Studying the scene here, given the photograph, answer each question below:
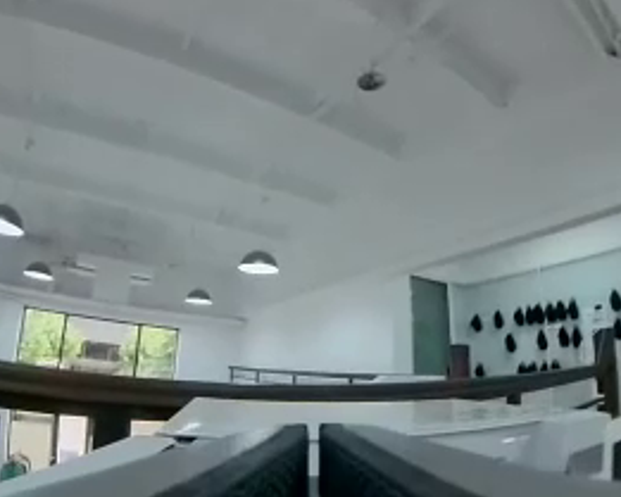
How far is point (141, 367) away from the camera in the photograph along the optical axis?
603.2cm

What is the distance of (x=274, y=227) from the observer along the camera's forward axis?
6.010 meters

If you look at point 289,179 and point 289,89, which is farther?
point 289,179

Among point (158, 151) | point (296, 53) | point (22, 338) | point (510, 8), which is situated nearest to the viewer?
point (510, 8)

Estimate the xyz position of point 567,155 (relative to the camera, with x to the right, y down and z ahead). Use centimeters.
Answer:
(241.4, -86.2, 291.1)

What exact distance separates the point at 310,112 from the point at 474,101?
5.616ft

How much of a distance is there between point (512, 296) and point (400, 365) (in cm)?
192.8

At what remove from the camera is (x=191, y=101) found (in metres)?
3.536

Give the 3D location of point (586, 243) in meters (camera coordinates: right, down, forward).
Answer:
(3.384, -0.045, 3.800)

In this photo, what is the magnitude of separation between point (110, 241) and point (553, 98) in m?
6.905

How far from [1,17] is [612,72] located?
5564 millimetres

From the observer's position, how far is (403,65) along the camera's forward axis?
3021 millimetres

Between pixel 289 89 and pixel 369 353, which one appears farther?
pixel 369 353

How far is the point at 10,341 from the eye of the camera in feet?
16.913

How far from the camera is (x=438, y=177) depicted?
4.079 meters

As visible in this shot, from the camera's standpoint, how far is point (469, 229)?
144.64 inches

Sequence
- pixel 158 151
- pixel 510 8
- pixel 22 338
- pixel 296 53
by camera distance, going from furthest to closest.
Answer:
1. pixel 22 338
2. pixel 158 151
3. pixel 296 53
4. pixel 510 8

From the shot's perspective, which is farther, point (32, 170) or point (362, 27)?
point (32, 170)

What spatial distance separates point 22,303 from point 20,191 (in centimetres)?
214.4

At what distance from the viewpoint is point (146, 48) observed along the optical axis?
2.776m

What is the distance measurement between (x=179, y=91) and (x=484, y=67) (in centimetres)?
298.4

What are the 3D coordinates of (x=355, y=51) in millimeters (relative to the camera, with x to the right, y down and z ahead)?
(402, -1740, 2911)

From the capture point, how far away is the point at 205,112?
3.708 metres
